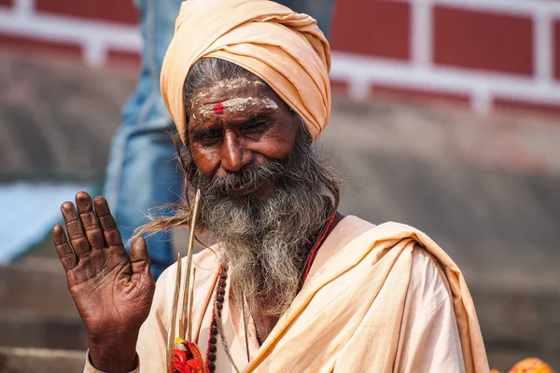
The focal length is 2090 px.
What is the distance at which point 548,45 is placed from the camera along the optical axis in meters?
15.4

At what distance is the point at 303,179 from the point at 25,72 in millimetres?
6041

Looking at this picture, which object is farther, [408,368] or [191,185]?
[191,185]

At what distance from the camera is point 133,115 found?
8922mm

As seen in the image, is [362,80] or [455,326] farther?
[362,80]

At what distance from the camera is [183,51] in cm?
661

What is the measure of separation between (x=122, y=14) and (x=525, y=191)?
3.48 metres

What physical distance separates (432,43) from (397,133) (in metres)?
0.74

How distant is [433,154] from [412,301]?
887 centimetres

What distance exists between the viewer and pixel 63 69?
1273cm

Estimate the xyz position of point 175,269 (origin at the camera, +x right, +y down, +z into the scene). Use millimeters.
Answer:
(-345, 274, 6859)

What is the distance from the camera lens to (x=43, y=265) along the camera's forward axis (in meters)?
11.2

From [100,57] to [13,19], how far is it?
2.35ft

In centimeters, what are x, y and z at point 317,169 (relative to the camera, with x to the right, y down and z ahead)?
(12, -6, 688)

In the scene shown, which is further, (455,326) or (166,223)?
(166,223)

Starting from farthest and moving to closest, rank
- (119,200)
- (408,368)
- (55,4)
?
(55,4) → (119,200) → (408,368)

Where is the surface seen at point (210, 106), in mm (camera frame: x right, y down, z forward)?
(-217, -249, 6512)

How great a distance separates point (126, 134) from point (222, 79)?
2.37 metres

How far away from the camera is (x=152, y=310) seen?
6699mm

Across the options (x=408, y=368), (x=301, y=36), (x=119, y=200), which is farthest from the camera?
(x=119, y=200)

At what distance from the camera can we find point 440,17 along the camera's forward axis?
48.6ft

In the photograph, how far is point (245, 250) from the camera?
258 inches

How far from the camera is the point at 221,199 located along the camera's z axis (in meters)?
6.59
